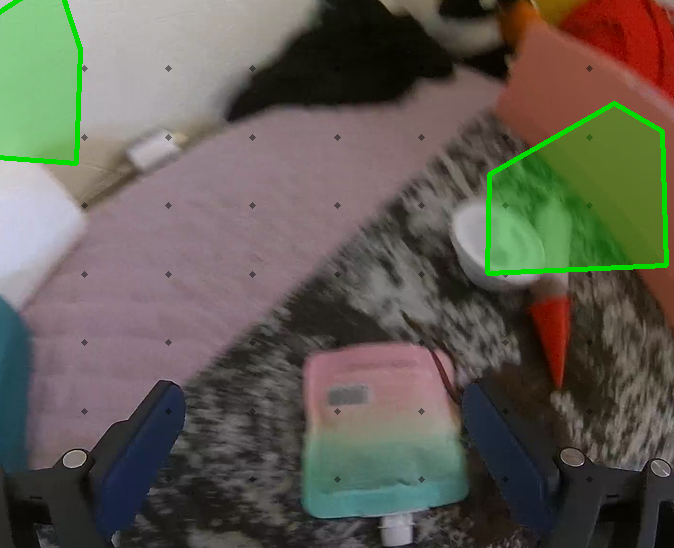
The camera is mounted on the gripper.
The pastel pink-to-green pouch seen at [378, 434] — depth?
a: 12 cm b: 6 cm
a
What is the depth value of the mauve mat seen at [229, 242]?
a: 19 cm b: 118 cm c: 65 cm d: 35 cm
a
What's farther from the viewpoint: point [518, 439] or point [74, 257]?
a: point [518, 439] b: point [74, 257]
b
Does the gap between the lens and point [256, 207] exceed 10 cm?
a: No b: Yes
b
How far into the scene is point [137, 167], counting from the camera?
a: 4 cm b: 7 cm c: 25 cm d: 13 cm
c
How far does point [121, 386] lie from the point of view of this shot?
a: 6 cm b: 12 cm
b
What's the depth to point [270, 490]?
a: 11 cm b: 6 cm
a
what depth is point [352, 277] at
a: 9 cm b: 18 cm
b
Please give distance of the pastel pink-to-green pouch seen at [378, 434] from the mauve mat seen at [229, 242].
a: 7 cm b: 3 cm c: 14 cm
c
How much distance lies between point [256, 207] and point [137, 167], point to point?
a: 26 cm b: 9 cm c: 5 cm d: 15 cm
d
